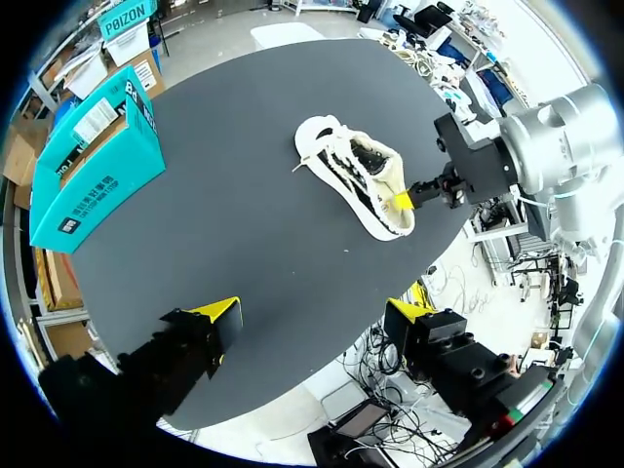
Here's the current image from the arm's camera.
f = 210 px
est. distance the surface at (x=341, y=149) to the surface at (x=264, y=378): 39 centimeters
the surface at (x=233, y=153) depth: 33 centimeters
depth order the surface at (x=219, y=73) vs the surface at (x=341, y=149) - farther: The surface at (x=219, y=73)
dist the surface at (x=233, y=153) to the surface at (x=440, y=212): 44 centimeters
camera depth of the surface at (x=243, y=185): 32 centimeters
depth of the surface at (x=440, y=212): 40 centimeters
